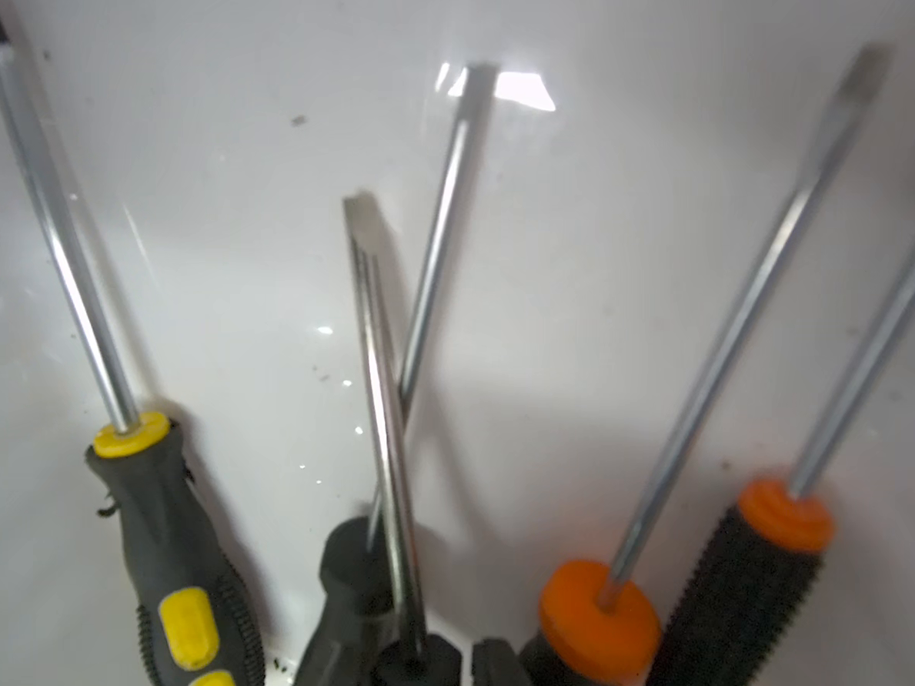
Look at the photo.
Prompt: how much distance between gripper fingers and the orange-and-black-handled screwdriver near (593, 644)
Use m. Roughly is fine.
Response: 0.03 meters.

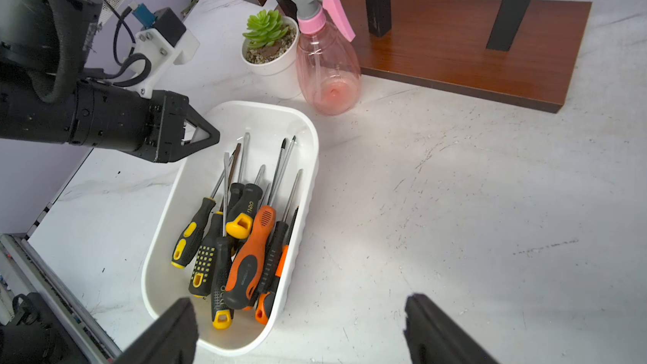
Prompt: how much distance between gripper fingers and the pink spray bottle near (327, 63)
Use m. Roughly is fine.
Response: 0.29 meters.

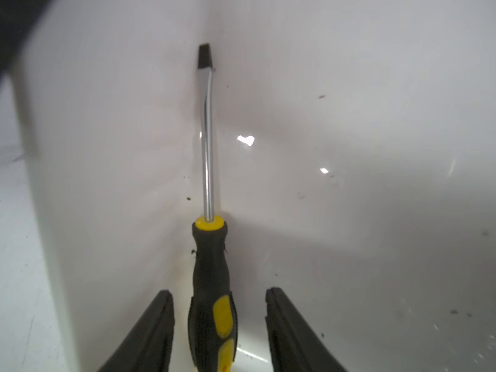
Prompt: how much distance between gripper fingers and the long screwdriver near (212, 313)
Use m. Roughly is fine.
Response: 0.01 meters.

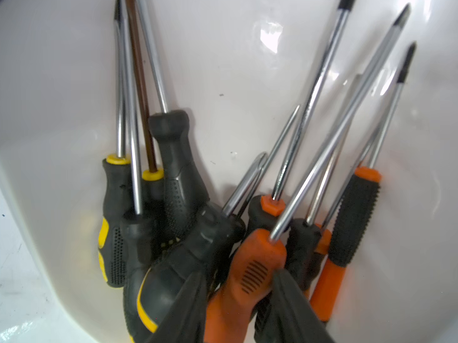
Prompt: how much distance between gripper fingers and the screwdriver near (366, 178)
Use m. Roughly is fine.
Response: 0.07 meters.

